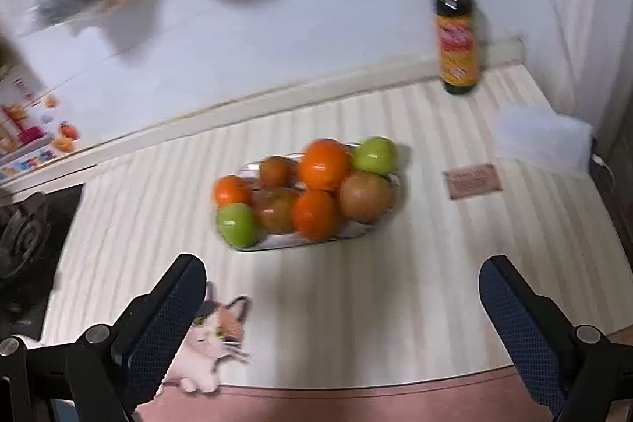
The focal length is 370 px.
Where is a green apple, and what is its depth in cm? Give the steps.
Pixel: (377, 155)
Edge pixels: (356, 149), (396, 160)
Span in pixels = √((396 - 356)² + (160 - 149)²) = 41 px
True span ≈ 5.3 cm
Distance from the camera = focal length × true span / span in pixels = 370 × 5.3 / 41 = 47.8 cm
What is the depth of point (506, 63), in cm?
58.9
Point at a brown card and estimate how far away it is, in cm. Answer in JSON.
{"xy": [477, 179], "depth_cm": 46.7}
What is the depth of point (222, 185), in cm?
48.9
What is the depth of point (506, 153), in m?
0.47
